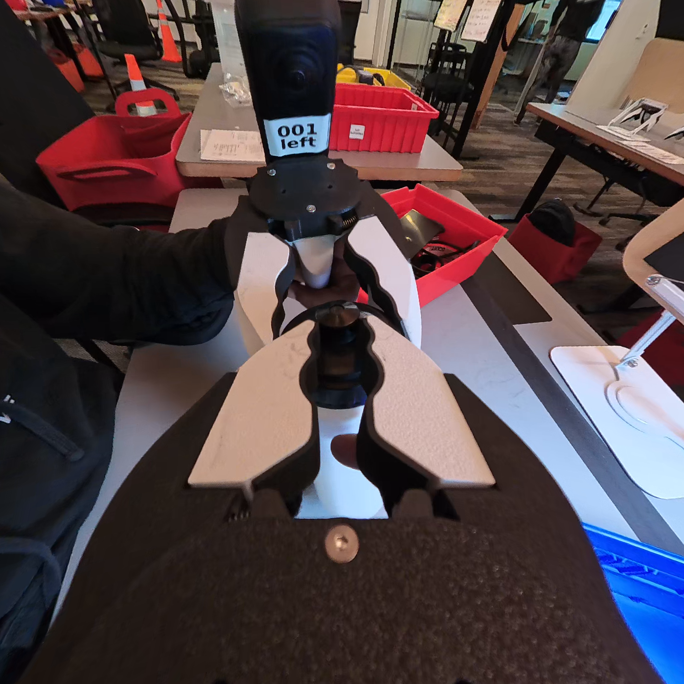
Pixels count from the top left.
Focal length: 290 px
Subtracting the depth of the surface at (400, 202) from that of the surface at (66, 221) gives -28.4 centimeters.
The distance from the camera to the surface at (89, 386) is 33.6 centimeters.
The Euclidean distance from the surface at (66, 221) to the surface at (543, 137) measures 241.1 centimeters.
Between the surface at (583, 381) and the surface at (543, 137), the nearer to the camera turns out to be the surface at (583, 381).
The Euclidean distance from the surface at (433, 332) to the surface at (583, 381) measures 23.3 centimeters.
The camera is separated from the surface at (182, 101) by 349.7 centimeters.
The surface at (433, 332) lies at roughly 47.8 centimeters from the camera.
